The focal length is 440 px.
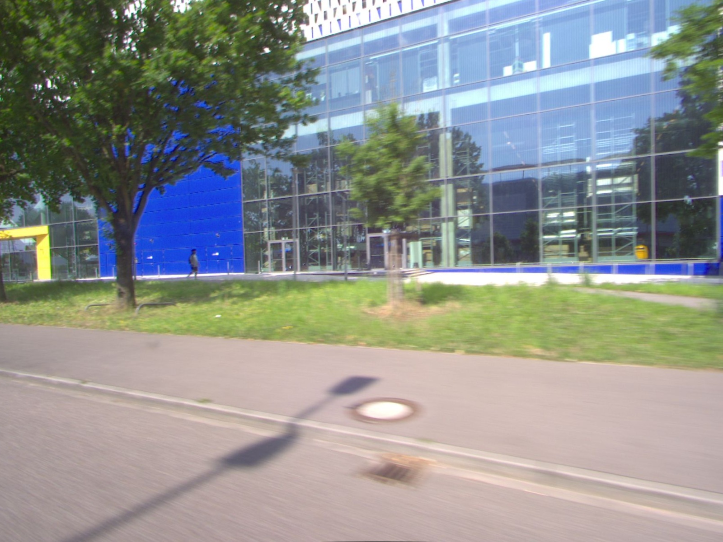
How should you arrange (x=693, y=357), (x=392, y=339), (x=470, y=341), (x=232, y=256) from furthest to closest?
1. (x=232, y=256)
2. (x=392, y=339)
3. (x=470, y=341)
4. (x=693, y=357)

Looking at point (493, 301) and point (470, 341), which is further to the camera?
point (493, 301)

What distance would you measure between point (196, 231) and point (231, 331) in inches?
1134

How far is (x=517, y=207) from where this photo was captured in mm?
24768

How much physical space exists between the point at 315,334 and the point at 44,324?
856cm

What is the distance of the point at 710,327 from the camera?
7.30m

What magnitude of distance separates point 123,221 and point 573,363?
14.5 metres

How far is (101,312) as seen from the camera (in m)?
14.6

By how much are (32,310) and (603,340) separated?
17106 mm

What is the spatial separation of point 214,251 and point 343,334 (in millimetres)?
28957

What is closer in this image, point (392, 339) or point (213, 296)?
point (392, 339)

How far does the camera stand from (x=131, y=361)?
7.29 meters

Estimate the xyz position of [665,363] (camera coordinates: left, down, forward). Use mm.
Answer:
(-4036, 1183, 5737)

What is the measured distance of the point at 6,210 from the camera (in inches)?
730

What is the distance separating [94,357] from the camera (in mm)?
7711

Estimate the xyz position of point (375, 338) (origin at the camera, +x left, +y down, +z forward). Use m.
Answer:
(-0.27, 1.19, 8.12)

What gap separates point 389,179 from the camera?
10.7 metres

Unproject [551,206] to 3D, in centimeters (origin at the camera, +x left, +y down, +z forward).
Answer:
(-1038, -340, 2394)

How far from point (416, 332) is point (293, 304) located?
503cm

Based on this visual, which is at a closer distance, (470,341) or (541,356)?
(541,356)

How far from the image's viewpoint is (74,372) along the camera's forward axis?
21.9 feet

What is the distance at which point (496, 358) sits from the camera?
6499 mm

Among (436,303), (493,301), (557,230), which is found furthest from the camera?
(557,230)
